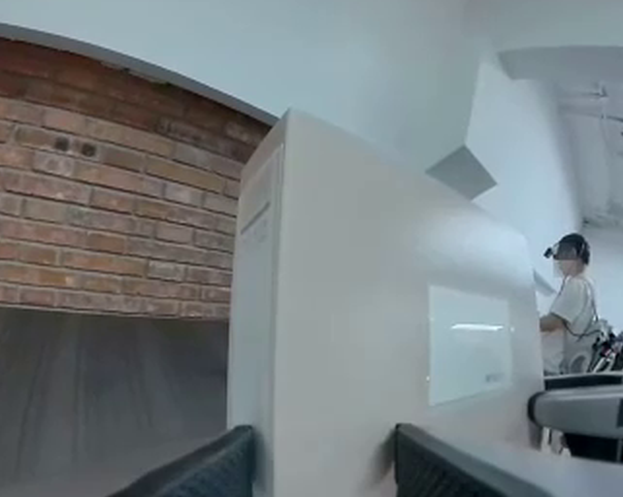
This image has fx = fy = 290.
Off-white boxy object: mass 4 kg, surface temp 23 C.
I'd like the distance from the camera to the point at x=90, y=408. In cm, please. Tell me briefly.
39.8cm.
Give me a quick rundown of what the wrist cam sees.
A big, smooth off-white boxy object fills the middle of the view, with dark ridged gripper fingers at the bottom edge. Behind it on the left is a brick wall above a dark grey surface. On the right, someone in a white shirt and dark headgear is near some equipment.
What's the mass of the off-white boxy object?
The off-white boxy object has a mass of 4 kg.
camera to the point at x=379, y=435 distance pls
In cm, please. Tell me briefly.
That's 8.7cm.
Camera-to-spot seen at x=346, y=346 range? In cm, please. Tell me briefly.
It's 9.2cm away.
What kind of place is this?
Indoor room with white walls
Find the distance between the spot seen at x=346, y=346 and the point at x=99, y=303. In cm, please. Tell me briefly.
Roughly 90.5cm.
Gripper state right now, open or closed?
Open
